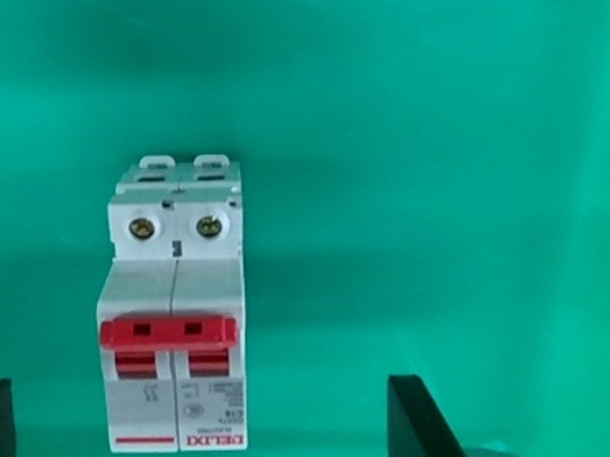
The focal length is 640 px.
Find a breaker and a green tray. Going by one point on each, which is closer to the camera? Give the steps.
Breaker: pixel (170, 311), depth ≈ 15.1 cm
Green tray: pixel (456, 2), depth ≈ 19.3 cm
Depths: 15.1 < 19.3
Closer to the camera: breaker
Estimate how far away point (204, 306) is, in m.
0.151
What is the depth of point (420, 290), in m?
0.223
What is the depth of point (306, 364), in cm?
23.2
